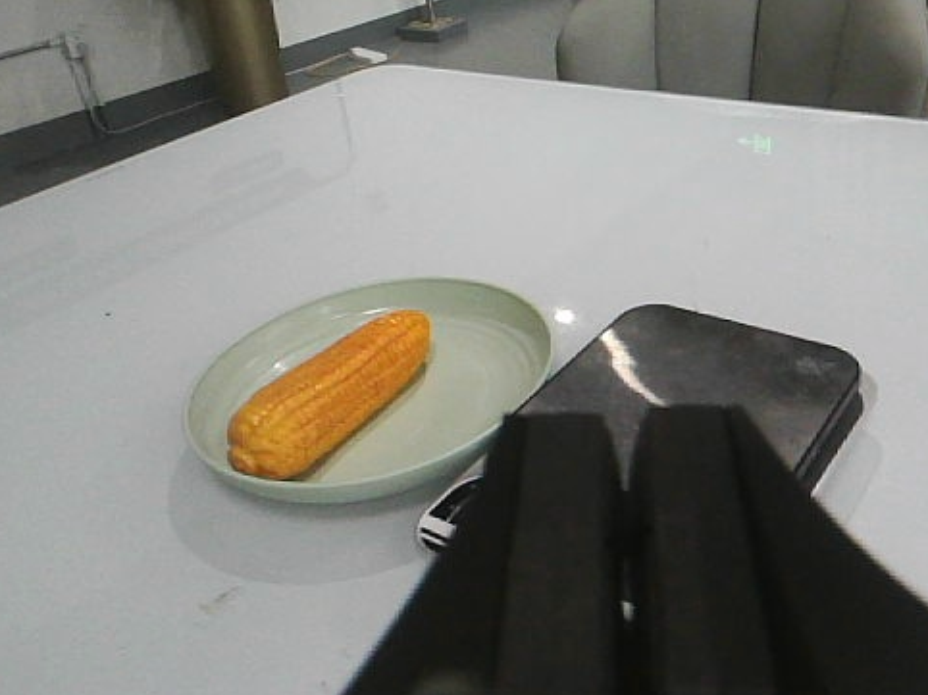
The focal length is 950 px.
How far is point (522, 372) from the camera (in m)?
0.533
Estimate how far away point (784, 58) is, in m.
1.221
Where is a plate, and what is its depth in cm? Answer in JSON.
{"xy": [489, 355], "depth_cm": 55.6}
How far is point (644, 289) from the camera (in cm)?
62.9
